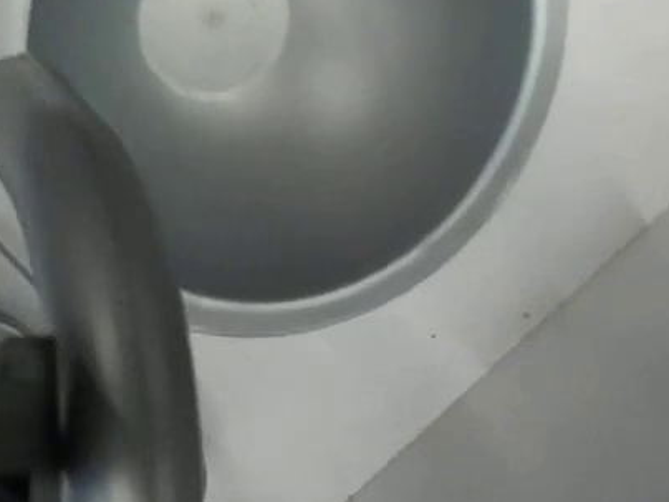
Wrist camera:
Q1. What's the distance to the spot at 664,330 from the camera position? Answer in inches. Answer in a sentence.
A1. It's 13.7 in away.

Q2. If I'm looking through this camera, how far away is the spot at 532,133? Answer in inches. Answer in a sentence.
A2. The spot at 532,133 sits about 13.9 in away.

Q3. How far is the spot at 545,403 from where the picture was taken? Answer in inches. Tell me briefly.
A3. Around 13.8 in.

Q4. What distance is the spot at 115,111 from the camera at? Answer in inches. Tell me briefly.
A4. 12.4 in from the camera.

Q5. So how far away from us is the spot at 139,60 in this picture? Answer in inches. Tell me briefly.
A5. About 12.6 in.

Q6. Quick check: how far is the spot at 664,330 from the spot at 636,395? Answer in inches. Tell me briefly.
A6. Close to 0.9 in.

